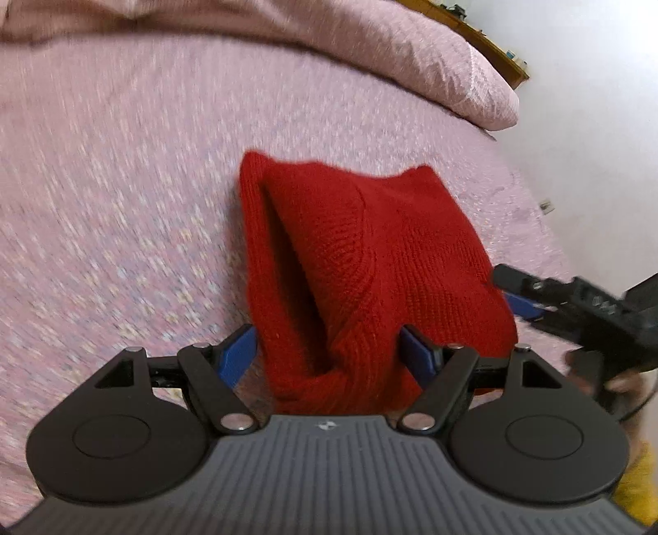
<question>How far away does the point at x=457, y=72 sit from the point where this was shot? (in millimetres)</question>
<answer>551mm</answer>
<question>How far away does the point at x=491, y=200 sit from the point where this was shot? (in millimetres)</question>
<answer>483mm</answer>
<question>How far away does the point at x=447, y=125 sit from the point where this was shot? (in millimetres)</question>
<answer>590mm</answer>
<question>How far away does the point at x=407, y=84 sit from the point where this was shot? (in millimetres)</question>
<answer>558mm</answer>
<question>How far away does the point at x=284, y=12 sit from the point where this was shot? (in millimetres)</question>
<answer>372mm</answer>
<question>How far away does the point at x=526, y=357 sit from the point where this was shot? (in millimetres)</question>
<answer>81mm</answer>
